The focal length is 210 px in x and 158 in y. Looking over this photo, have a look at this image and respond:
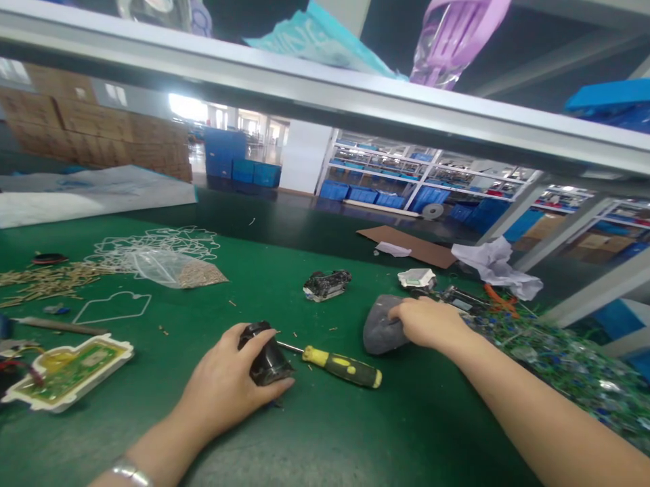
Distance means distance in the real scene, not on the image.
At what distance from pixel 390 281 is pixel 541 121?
0.475 metres

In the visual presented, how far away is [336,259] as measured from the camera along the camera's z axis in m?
0.663

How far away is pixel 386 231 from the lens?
952 mm

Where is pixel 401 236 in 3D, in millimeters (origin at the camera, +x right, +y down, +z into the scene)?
(328, -38, 933)

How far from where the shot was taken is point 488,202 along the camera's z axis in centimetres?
415.8

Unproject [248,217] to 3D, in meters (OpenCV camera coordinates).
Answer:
(-1.346, -0.615, 3.726)

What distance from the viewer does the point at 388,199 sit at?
4363mm

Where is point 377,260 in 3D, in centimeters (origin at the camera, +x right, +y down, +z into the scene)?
(17.7, 7.4, 73.0)

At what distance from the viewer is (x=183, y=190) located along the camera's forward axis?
2.601 ft

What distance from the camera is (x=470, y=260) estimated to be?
709 millimetres

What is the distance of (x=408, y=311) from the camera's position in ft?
0.957

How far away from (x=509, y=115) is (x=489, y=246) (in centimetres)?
53.8

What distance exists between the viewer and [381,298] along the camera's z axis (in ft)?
1.385

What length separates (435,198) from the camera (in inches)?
171.26

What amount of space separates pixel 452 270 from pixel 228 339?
0.774 metres

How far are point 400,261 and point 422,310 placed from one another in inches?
18.55
